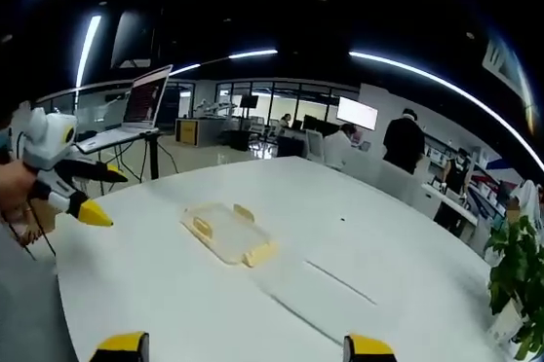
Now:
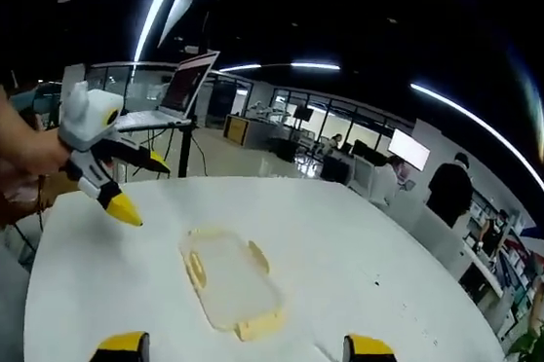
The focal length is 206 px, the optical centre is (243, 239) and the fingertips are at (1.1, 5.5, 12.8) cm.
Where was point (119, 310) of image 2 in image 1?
[153, 278]
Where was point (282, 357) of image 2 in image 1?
[284, 272]
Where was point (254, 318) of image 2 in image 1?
[254, 249]
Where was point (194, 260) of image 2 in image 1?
[198, 222]
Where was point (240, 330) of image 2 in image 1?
[247, 259]
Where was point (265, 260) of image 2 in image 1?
[250, 213]
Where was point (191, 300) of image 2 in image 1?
[203, 251]
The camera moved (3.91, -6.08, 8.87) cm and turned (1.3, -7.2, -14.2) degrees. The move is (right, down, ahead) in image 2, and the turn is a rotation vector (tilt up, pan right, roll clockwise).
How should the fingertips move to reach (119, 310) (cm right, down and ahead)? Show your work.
In image 1: (153, 278)
Lens distortion: too large to triangulate
Depth ~ 20.3 cm
Right of the camera ~ -14.9 cm
Down from the camera ~ 8.6 cm
From the fingertips = (right, down, depth) - fingertips = (-14.9, 8.6, 20.3) - (1.1, 5.5, 12.8) = (-16.0, 3.1, 7.5) cm
Between the fingers? no
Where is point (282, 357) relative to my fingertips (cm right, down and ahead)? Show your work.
In image 1: (284, 272)
Lens distortion: too large to triangulate
Depth ~ 20.8 cm
Right of the camera ~ 4.5 cm
Down from the camera ~ 13.8 cm
From the fingertips = (right, down, depth) - fingertips = (4.5, 13.8, 20.8) - (1.1, 5.5, 12.8) = (3.4, 8.3, 8.0) cm
Between the fingers? no
